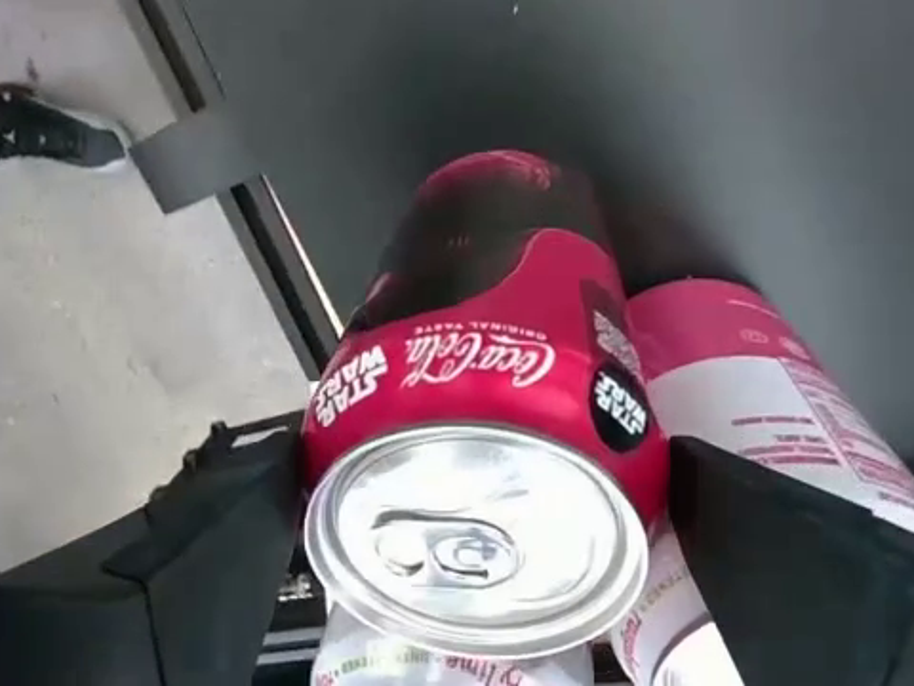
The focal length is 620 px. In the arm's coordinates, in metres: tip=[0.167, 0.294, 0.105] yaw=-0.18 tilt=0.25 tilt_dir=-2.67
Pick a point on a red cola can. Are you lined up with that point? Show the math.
Red cola can: at (475, 439)
Spot straight below the gripper: (487, 452)
Offset right in the picture ≈ -0.001 m
Offset up in the picture ≈ 0.017 m
Picture right, in the arm's axes = (cos(yaw), sin(yaw)) = (cos(-0.18), sin(-0.18)) = (0.984, -0.179)
Picture up, in the arm's axes = (-sin(yaw), cos(yaw)) = (0.179, 0.984)
Move = offset right × picture right + offset up × picture up = -0.001 × (0.984, -0.179) + 0.017 × (0.179, 0.984) = (0.002, 0.017) m
Goal = tip + move = (0.167, 0.294) + (0.002, 0.017) = (0.169, 0.311) m
Length of the move = √(0.002² + 0.017²) = 0.017 m
Lined up (within 0.02 m)? 0.017 < 0.02, so yes
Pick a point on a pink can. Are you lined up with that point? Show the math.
Pink can: at (781, 429)
Spot straight below the gripper: (487, 452)
Offset right in the picture ≈ 0.056 m
Offset up in the picture ≈ -0.004 m
Picture right, in the arm's axes = (cos(yaw), sin(yaw)) = (cos(-0.18), sin(-0.18)) = (0.984, -0.179)
Picture up, in the arm's axes = (-sin(yaw), cos(yaw)) = (0.179, 0.984)
Move = offset right × picture right + offset up × picture up = 0.056 × (0.984, -0.179) + (-0.004) × (0.179, 0.984) = (0.054, -0.014) m
Goal = tip + move = (0.167, 0.294) + (0.054, -0.014) = (0.221, 0.280) m
Length of the move = √(0.054² + (-0.014)²) = 0.056 m
Lined up (within 0.02 m)? 0.056 ≥ 0.02, so no
